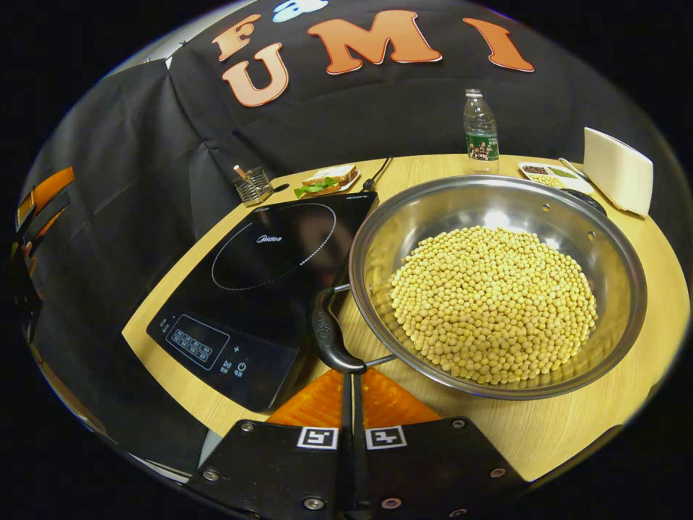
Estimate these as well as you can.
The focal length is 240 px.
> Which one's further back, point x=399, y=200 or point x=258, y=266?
Point x=258, y=266, I'd say.
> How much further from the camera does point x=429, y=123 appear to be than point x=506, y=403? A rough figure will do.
That's about 468 mm.
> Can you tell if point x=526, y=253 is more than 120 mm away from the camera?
yes
